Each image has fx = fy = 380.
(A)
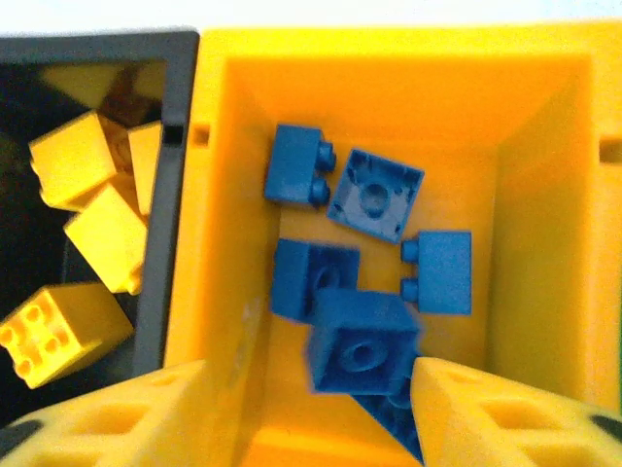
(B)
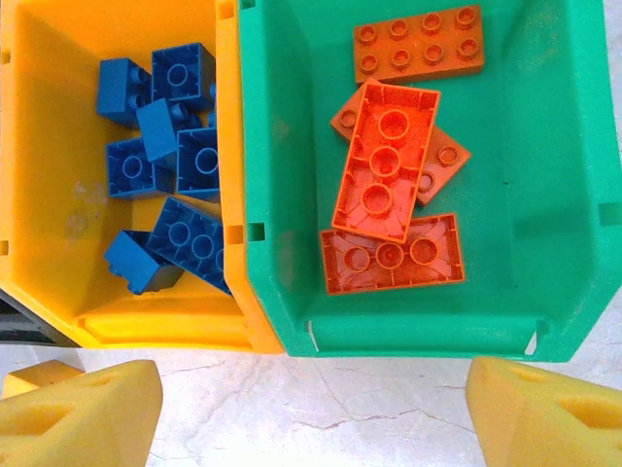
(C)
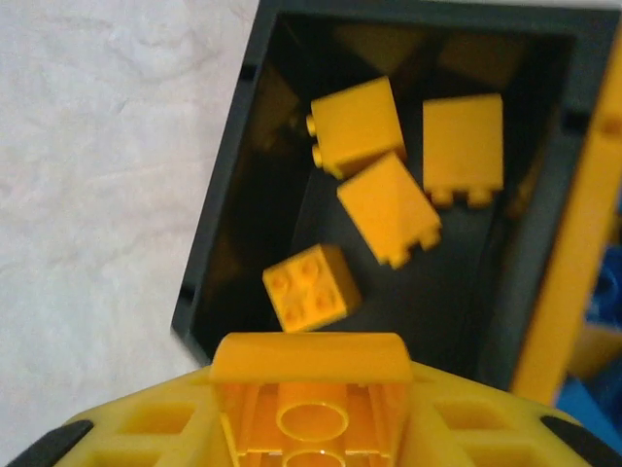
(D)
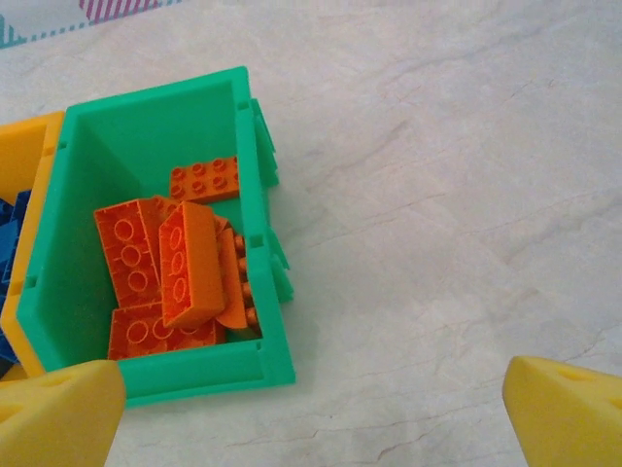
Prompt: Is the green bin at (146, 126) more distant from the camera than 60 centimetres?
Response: No

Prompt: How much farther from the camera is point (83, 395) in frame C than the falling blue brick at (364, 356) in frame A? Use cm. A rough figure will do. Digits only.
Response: 14

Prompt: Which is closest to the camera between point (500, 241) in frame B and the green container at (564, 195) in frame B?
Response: green container at (564, 195) in frame B

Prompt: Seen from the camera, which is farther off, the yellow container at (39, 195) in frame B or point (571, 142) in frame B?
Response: yellow container at (39, 195) in frame B

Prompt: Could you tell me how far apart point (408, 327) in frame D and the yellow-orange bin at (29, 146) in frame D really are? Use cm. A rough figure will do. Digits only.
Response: 27

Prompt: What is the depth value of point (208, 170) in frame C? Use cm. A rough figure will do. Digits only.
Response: 24

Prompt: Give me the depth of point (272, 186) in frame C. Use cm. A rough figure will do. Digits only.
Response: 18

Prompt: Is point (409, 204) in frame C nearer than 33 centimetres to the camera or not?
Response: Yes

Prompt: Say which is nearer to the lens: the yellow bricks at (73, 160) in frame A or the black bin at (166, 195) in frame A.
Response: black bin

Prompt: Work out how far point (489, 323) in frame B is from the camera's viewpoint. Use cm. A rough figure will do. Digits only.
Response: 15

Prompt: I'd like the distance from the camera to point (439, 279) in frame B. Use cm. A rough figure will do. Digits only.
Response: 18

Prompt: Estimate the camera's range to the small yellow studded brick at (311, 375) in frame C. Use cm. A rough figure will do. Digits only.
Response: 6

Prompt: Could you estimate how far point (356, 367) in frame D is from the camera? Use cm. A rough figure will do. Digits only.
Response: 22

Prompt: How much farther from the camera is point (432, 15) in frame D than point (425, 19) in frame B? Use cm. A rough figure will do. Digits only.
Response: 15

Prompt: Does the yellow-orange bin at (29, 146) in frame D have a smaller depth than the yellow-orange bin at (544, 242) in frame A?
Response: No

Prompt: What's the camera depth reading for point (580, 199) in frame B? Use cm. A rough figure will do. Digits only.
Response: 12

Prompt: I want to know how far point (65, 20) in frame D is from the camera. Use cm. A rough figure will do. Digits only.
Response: 45

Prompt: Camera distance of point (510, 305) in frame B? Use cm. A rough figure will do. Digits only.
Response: 16

